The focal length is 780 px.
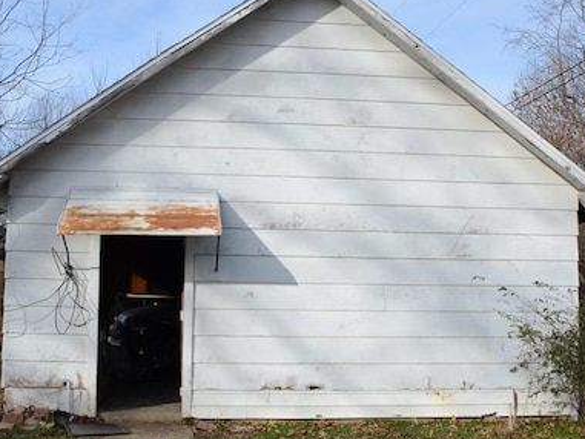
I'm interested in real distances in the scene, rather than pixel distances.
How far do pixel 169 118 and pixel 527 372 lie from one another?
543 centimetres

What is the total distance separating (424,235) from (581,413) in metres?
2.77

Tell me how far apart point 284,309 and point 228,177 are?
1.74 meters

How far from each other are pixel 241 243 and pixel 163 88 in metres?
2.11

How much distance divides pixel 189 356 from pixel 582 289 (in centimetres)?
1020

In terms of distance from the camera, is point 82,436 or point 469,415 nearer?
point 82,436

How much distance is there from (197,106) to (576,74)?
15.1 m

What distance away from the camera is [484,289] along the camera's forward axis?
1003 cm

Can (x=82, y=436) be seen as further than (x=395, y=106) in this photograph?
No

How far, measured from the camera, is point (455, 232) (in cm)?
998

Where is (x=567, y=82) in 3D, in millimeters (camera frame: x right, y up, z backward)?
(7150, 3600, -20944)

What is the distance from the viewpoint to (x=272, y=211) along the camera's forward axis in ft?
31.5

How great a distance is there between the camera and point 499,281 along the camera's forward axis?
1005 centimetres

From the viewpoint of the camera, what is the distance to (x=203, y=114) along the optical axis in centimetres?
949

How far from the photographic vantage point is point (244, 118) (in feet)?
31.5

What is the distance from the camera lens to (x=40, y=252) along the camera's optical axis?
9.08 meters

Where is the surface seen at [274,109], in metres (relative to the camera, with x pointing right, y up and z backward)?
(-0.23, 1.36, -9.66)

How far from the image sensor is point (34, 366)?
9021mm

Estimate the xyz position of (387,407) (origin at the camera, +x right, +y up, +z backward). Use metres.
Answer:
(1.15, -2.28, -9.72)

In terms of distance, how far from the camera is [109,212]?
8.86m
